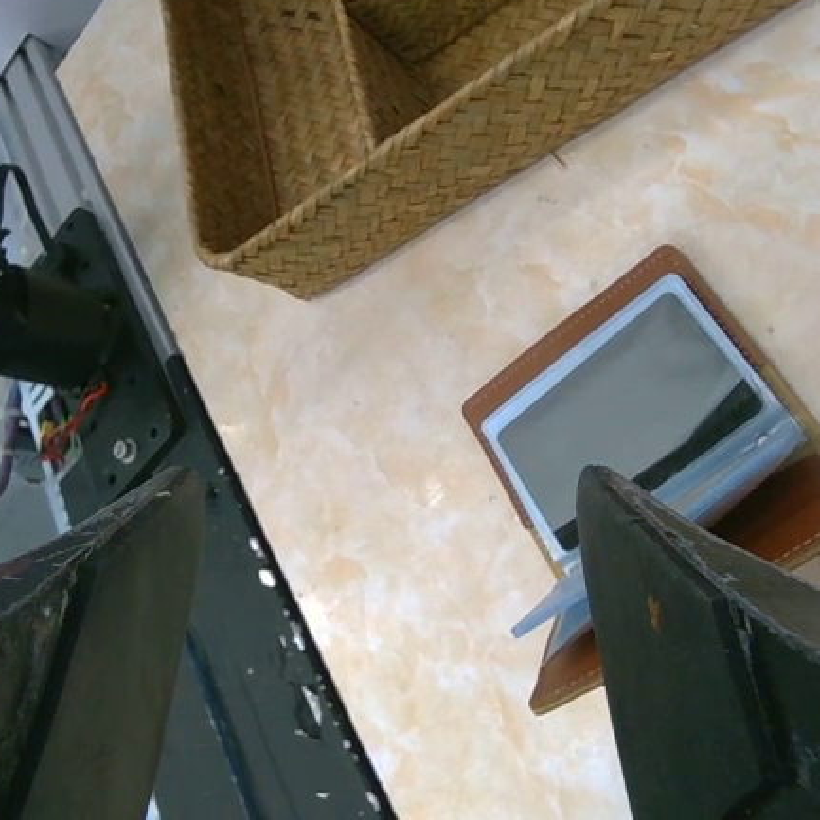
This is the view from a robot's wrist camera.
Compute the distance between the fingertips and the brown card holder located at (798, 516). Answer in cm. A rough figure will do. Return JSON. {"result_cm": 16}
